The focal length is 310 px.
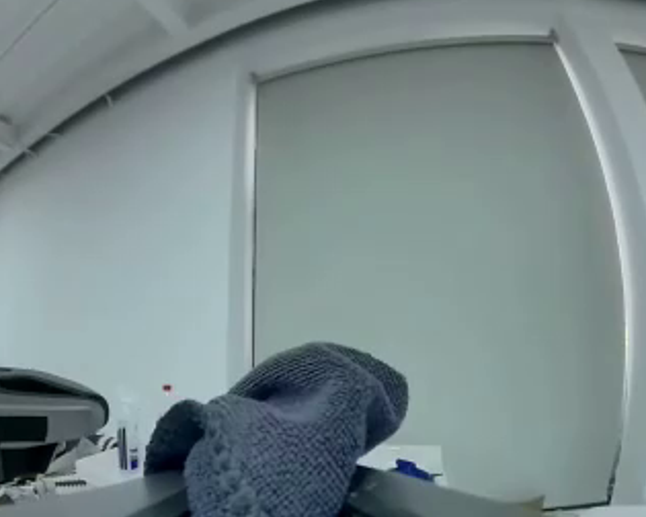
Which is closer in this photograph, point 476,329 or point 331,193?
point 476,329

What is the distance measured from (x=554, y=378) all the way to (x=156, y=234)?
1.823m

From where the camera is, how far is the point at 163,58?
4.858ft

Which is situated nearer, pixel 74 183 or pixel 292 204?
pixel 292 204

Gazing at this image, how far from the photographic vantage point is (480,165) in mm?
1242

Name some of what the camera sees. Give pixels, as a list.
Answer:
- cloth (281, 493)

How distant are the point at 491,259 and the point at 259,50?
1.477 m

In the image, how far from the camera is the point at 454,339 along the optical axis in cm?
112.8

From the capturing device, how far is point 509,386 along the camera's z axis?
1.041 m

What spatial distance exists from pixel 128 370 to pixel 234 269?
0.763 m

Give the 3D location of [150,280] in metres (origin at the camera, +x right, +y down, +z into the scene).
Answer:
(-0.819, 0.087, 1.341)

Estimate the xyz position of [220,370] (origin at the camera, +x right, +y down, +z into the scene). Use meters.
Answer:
(-0.404, 0.443, 1.134)

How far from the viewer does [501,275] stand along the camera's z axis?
1.137 metres

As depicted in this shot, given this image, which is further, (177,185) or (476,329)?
(177,185)

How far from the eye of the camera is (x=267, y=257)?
1.372m

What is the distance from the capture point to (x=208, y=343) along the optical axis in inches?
46.33

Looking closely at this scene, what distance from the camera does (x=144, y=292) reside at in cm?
133.6

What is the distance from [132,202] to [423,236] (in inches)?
57.10
